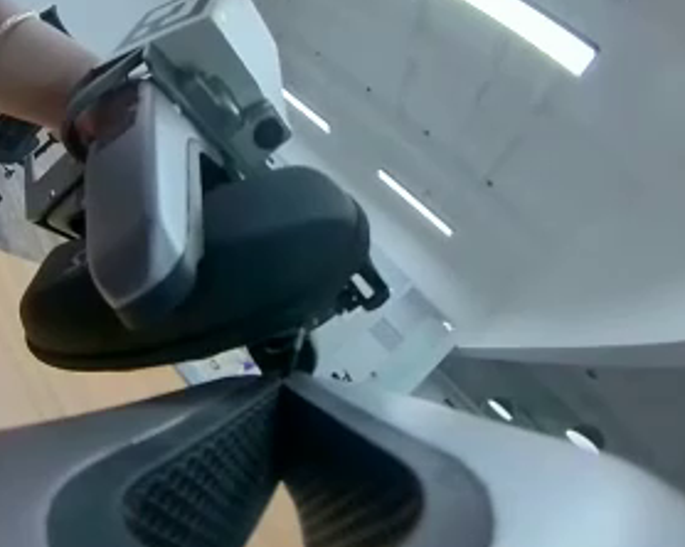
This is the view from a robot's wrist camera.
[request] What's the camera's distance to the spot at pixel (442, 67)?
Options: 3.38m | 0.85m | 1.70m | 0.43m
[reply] 3.38m
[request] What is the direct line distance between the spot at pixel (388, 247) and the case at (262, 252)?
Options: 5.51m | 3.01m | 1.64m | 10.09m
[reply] 5.51m
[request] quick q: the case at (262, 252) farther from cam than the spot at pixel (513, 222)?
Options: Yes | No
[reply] No
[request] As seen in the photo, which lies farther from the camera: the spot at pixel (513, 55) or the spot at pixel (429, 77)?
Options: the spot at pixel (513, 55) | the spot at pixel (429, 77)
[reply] the spot at pixel (429, 77)
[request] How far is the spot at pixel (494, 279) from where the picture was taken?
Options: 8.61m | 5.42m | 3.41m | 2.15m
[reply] 5.42m
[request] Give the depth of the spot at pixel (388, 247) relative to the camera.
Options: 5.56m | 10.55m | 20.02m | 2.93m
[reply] 5.56m
